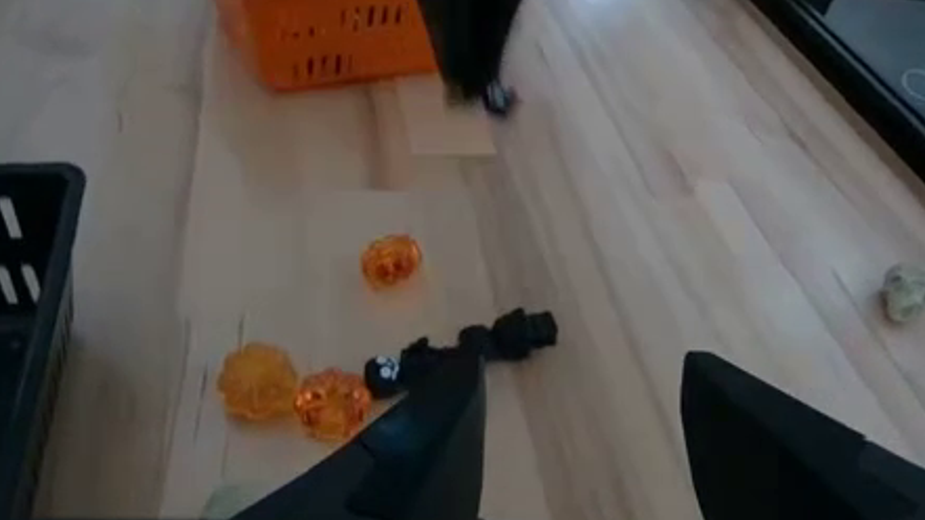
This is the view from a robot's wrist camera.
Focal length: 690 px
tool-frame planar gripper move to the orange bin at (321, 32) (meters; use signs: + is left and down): (0.101, -0.046)
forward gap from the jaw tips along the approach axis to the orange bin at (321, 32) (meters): 0.236
